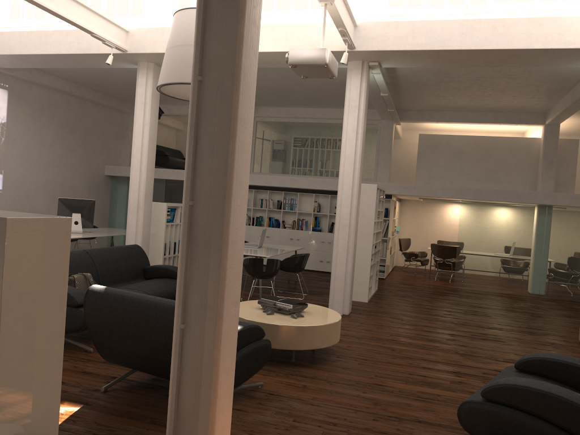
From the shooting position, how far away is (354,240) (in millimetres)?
9932

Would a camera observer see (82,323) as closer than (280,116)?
Yes

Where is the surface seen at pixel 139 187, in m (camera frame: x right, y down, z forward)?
(-3.36, -0.68, 11.19)

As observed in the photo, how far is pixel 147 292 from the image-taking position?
7.82m

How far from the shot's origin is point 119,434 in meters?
4.37

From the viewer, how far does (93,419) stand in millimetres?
4612

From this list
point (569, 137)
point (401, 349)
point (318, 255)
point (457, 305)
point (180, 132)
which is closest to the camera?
point (401, 349)

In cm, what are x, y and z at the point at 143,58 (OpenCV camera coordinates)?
(-316, -343, 1080)

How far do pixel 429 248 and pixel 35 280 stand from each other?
1560 cm

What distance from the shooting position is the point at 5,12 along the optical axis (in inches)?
500

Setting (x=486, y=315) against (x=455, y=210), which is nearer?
(x=486, y=315)

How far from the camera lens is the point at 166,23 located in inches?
405

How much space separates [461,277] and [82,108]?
1315cm

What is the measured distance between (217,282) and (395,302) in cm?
867

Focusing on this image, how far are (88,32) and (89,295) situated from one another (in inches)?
247

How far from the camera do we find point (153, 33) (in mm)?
10278

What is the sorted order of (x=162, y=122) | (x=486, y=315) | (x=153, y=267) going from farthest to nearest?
1. (x=162, y=122)
2. (x=486, y=315)
3. (x=153, y=267)

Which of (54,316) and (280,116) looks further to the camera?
(280,116)

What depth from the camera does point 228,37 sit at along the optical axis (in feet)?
12.4

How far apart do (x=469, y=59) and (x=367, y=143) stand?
23.6 ft

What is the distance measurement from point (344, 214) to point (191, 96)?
6.35 metres

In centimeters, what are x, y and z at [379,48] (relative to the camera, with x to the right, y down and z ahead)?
(161, -302, 900)

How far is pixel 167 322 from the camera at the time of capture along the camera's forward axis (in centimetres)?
457
